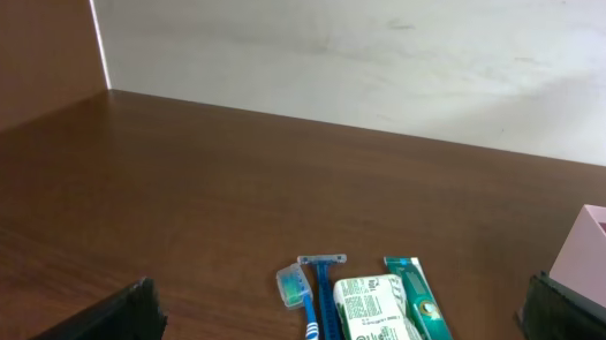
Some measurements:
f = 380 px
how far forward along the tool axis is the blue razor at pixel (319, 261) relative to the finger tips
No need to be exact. 20 centimetres.
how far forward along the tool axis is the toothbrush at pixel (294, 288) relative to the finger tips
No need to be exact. 16 centimetres.
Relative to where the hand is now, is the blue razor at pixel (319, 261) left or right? Left.
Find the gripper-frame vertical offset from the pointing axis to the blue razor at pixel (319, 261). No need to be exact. 16 centimetres down.
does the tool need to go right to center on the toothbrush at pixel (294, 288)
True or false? False.
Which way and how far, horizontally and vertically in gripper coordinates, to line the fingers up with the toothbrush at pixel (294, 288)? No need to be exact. 4 centimetres to the left, 16 centimetres down.
